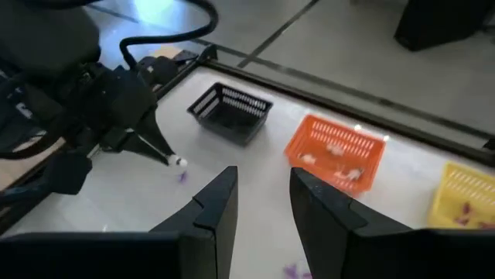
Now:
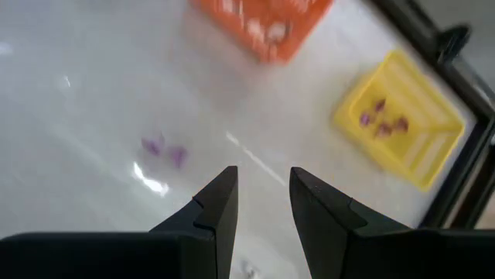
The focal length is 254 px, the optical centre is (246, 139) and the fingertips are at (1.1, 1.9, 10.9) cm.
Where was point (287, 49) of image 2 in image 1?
[366, 182]
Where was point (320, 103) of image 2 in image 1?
[410, 216]
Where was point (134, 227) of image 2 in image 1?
out of view
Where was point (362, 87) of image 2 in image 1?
[437, 195]
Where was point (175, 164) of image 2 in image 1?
out of view
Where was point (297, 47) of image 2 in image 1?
[372, 179]
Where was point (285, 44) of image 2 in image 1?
[363, 180]
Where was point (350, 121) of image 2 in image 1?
[442, 220]
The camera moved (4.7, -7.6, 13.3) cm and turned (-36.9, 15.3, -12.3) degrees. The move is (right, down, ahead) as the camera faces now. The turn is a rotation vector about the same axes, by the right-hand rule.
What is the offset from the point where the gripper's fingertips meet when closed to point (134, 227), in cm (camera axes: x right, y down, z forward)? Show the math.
In image 1: out of view, so can't triangulate
Depth ≈ 28.1 cm
Right of the camera ≈ -12.6 cm
Down from the camera ≈ 9.9 cm
From the fingertips = (right, down, depth) − fingertips = (-12.6, 9.9, 28.1) − (1.1, 1.9, 10.9) = (-13.7, 8.0, 17.2) cm
Between the fingers? no
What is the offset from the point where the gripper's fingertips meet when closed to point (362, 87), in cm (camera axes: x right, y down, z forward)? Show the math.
In image 1: (437, 195)
Lens distortion: small
Corrected for the turn = (437, 195) rotated by (36.9, -15.3, 12.3) degrees = (352, 58)
Disparity in y = 58 − 87 = -29 px
Pixels from centre = 58 − 139 = -81 px
Depth = (focal length × move down − pixels from centre × move ahead) ÷ disparity = (254 × (-7.6) − (-81) × 13.3) ÷ (-29) = (-1930.4 − (-1077.3)) ÷ (-29) = -853.1 ÷ (-29) = 29.4 cm
Right of the camera = (x − centre x) × depth ÷ focal length = (362 − 246) × 29.4 ÷ 254 = 13.4 cm
Down from the camera = (y − centre y) × depth ÷ focal length = (87 − 139) × 29.4 ÷ 254 = -6.0 cm
From the fingertips = (right, down, depth) − fingertips = (13.4, -6.0, 29.4) − (1.1, 1.9, 10.9) = (12.3, -7.9, 18.5) cm
Between the fingers? no
